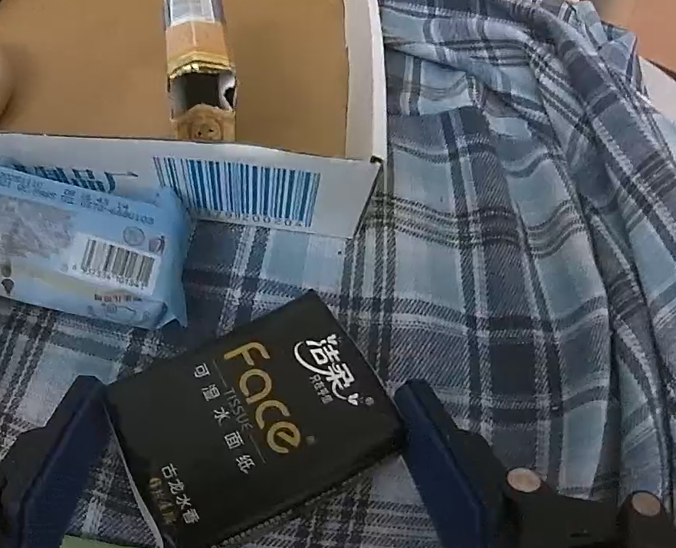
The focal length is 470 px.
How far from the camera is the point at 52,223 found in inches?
4.19

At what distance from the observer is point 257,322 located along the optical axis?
0.117 metres

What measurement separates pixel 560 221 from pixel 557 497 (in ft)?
0.387

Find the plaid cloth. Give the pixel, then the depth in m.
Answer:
(516, 208), 0.179 m

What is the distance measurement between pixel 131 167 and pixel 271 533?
0.364 feet

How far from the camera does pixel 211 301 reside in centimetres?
13.9

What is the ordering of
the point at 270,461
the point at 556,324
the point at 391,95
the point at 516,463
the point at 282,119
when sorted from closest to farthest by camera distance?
the point at 270,461 < the point at 516,463 < the point at 556,324 < the point at 282,119 < the point at 391,95

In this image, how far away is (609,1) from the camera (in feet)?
3.159

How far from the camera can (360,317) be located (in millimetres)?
145

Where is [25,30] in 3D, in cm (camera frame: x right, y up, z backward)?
(-17.0, 14.0, -19.6)

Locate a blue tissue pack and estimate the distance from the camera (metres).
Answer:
[63, 246], 0.106 metres

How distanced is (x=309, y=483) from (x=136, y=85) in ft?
0.577

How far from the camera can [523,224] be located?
0.176 meters

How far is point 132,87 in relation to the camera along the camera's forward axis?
0.181 metres

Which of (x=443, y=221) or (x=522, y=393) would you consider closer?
(x=522, y=393)

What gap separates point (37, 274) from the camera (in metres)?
0.105

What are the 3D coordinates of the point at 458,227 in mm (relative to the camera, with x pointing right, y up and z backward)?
(45, 17, -170)

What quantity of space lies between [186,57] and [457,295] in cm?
11.1

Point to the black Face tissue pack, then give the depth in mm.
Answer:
(255, 422), 103 mm

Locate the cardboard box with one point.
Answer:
[109, 179]

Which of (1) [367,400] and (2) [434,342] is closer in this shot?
(1) [367,400]
